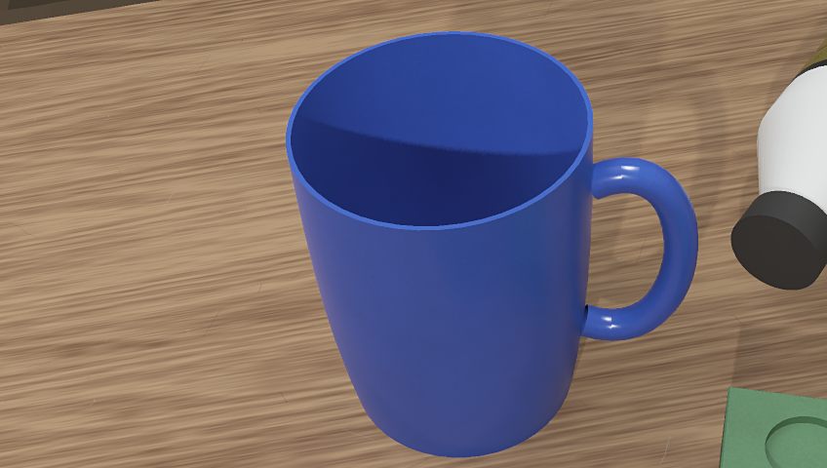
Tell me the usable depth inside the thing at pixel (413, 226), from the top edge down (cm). 10
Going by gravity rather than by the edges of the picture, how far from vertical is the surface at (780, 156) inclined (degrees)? 41
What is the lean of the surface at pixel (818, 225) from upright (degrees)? 48
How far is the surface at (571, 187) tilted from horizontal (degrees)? 90
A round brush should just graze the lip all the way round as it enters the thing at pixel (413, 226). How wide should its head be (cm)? 8
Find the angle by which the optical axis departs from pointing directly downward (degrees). 46
